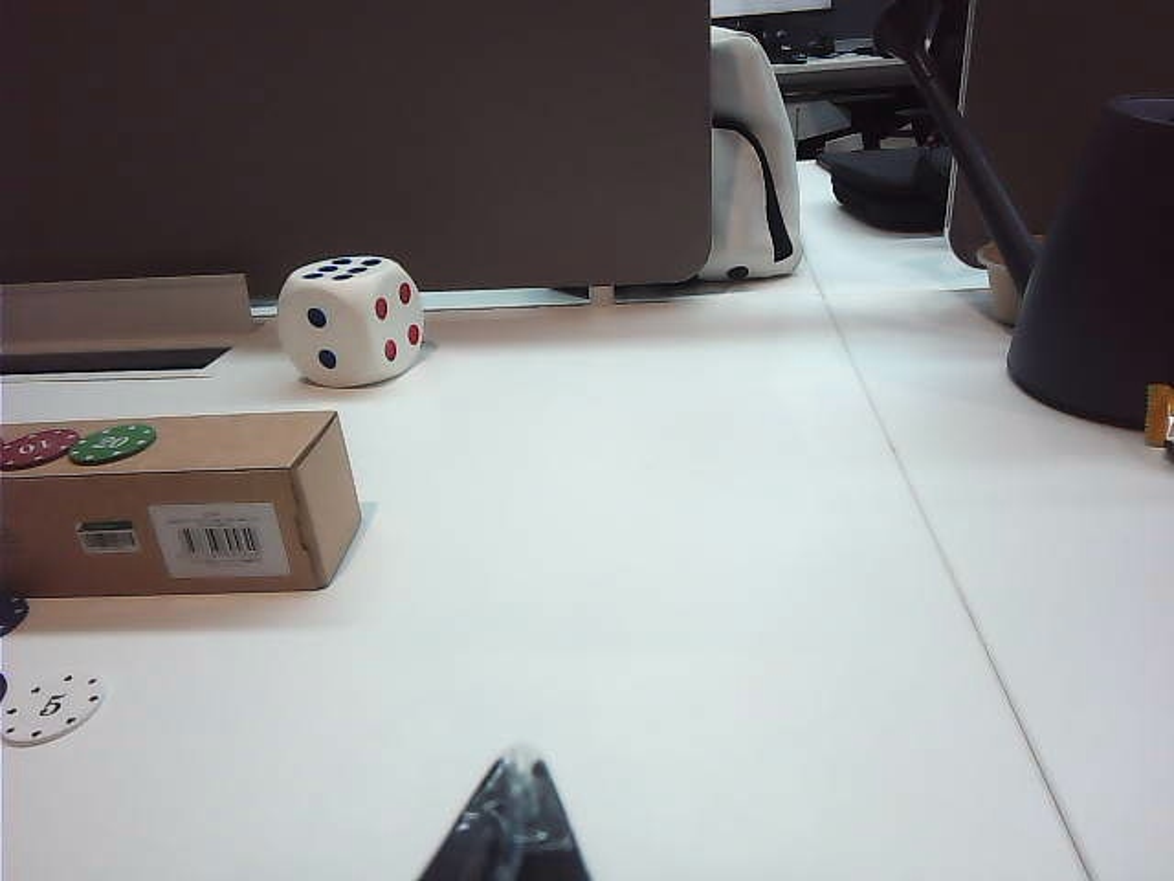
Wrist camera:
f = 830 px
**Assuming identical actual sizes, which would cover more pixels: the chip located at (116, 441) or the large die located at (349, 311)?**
The chip.

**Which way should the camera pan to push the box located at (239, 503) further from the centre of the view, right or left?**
Right.

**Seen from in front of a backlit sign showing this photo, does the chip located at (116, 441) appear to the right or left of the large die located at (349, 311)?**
Left.

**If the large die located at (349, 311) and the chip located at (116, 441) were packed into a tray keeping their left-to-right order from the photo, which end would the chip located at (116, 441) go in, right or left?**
Left.

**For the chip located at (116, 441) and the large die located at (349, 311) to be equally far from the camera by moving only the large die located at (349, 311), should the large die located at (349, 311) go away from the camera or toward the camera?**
Toward the camera.

